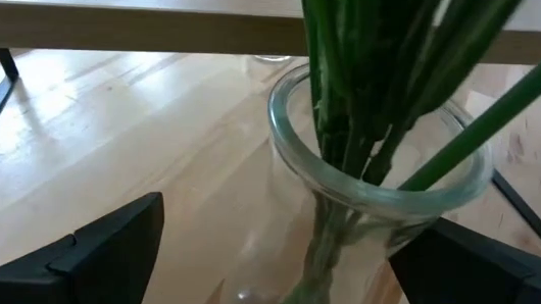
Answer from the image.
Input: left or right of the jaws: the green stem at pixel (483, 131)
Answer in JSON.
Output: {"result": "right"}
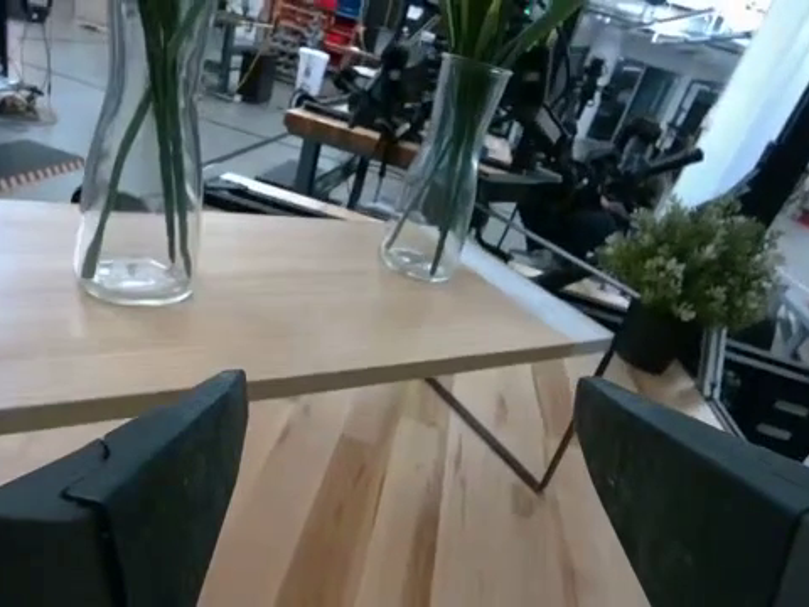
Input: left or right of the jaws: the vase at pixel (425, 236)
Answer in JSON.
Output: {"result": "right"}
